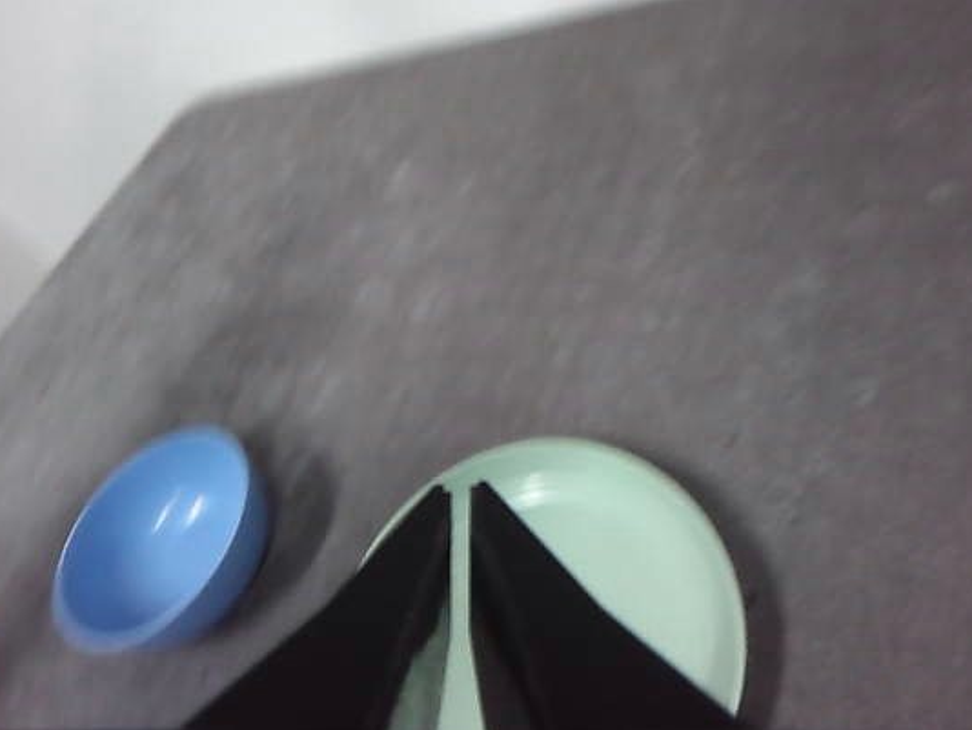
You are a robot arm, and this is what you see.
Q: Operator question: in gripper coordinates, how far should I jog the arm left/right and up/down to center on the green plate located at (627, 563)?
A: Right by 82 mm / down by 184 mm.
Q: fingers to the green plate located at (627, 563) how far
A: Approximately 301 mm.
